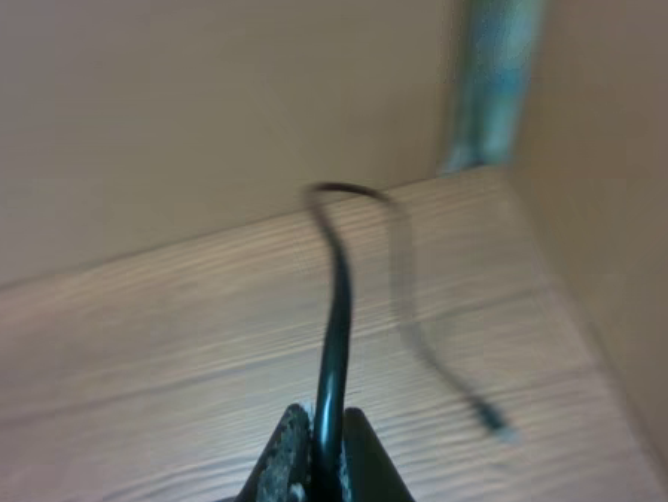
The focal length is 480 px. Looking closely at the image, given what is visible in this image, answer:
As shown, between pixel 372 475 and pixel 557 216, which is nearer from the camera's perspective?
pixel 372 475

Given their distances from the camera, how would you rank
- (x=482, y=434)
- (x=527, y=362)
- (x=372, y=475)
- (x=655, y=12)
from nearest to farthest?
1. (x=372, y=475)
2. (x=655, y=12)
3. (x=482, y=434)
4. (x=527, y=362)

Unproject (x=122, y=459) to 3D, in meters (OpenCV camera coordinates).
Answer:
(-0.198, 0.195, 0.449)

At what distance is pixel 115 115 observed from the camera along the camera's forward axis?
41.9 cm

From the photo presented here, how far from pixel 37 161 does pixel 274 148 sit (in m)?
0.218

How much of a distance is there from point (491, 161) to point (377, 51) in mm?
224

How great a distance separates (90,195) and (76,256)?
10.6 cm

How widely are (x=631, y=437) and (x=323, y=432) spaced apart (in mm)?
431

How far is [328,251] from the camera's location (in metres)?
0.544

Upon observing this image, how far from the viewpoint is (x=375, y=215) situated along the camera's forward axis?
56.2 cm

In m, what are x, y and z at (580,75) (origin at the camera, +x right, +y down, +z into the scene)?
(0.195, -0.139, 0.377)

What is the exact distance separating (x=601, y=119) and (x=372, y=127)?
210 mm

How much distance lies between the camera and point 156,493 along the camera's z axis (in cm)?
42.9

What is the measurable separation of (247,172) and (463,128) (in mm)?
236

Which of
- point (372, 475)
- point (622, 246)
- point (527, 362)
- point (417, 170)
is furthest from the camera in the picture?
point (417, 170)

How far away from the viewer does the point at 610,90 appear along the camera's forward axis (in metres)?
0.345

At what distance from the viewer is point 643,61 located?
1.004 feet

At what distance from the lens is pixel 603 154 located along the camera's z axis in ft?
1.221

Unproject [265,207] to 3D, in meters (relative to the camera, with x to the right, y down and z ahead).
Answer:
(-0.079, -0.050, 0.560)

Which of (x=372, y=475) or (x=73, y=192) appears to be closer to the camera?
(x=372, y=475)

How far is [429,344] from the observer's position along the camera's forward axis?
0.471 metres

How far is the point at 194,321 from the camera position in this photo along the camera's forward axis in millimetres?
519
